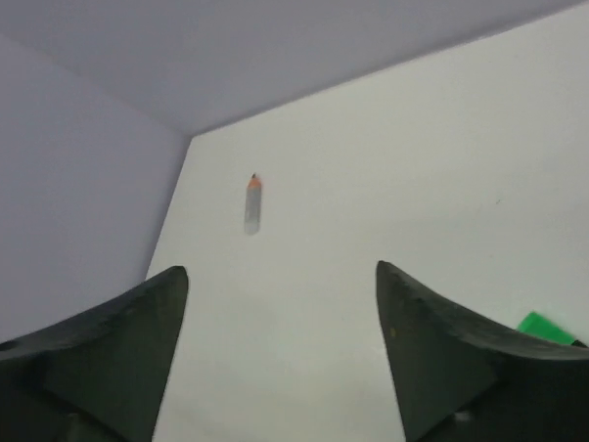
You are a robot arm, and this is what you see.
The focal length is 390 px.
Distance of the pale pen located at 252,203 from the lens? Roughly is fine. About 59 centimetres.
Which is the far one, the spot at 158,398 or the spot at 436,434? The spot at 158,398.
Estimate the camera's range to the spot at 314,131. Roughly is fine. About 56 centimetres.
